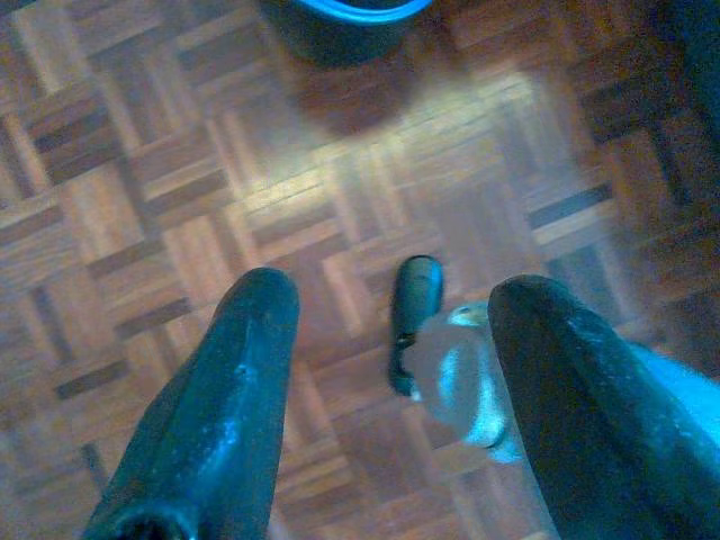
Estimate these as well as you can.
> So which is further, the spot at pixel 522,330 or the spot at pixel 474,167?
spot at pixel 474,167
> Say the depth of the spot at pixel 36,470. Use centimetres. Round it.
69
> Find the distance between the spot at pixel 542,467 and the camera. Use centimetres. Round it.
8
> Tell me if the spot at pixel 262,177 is beyond 30 cm from the camera. Return a boolean.
True
> I'd like the distance from the camera to the spot at pixel 288,119. Use centimetres. Round it.
65
> Range to the spot at pixel 323,343? Use centimetres. Round it.
67
> From the spot at pixel 522,330, how far is the spot at pixel 288,119? Use centimetres. Round it.
63
